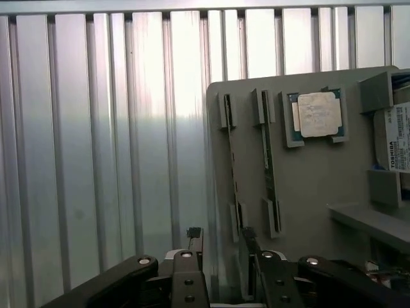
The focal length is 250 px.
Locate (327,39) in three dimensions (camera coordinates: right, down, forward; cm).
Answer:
(13.5, -12.7, 27.2)

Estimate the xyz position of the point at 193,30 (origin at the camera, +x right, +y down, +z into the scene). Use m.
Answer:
(-0.011, -0.135, 0.268)

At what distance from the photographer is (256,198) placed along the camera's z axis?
0.861ft

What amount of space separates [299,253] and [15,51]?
0.37 m

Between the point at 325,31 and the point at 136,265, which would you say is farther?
the point at 325,31

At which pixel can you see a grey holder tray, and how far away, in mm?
(307, 186), 265 mm

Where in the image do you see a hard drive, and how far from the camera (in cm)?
[397,137], 23.0 cm

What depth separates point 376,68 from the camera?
0.879 feet

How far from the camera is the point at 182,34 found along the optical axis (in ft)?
0.88

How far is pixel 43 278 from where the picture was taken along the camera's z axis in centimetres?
26.7

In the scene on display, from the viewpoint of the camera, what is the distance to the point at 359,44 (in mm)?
272

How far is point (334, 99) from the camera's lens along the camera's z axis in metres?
0.25

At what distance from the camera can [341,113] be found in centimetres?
25.5

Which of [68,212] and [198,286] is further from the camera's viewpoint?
[68,212]

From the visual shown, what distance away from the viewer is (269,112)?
9.44 inches

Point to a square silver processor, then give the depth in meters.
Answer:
(318, 115), 0.251 meters

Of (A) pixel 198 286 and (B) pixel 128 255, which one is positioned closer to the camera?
(A) pixel 198 286

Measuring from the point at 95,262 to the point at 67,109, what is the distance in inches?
6.51

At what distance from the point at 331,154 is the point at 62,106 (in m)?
0.29

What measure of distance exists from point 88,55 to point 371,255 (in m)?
0.37
